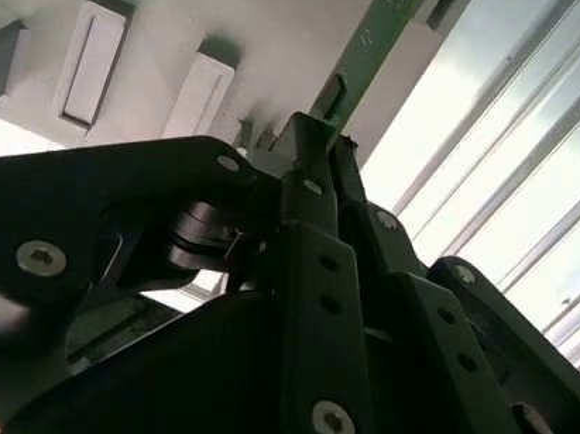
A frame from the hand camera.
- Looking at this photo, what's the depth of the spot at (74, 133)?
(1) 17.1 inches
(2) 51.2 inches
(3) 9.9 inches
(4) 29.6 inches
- (3)
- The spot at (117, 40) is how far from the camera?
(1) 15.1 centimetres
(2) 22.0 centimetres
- (2)
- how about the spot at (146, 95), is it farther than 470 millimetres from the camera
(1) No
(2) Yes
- (1)
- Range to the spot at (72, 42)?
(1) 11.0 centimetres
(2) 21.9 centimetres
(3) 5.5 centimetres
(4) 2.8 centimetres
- (2)
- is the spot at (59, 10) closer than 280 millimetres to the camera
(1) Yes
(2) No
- (1)
